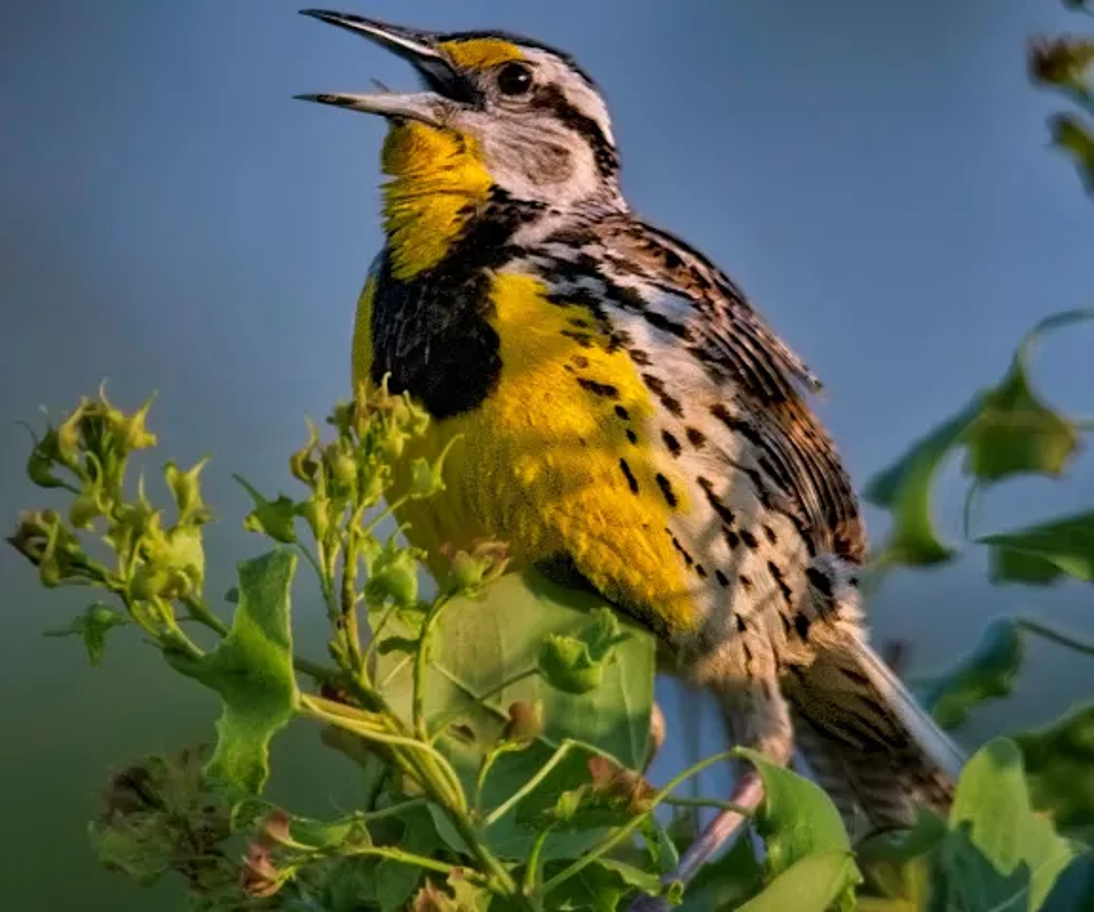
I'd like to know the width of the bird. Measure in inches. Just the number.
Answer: 2.9
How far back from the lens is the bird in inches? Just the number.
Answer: 18.7
